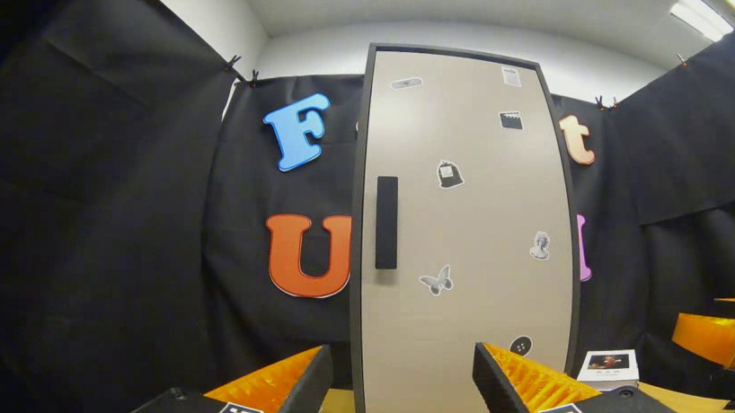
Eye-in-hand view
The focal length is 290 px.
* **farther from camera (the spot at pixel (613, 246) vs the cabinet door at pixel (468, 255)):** the spot at pixel (613, 246)
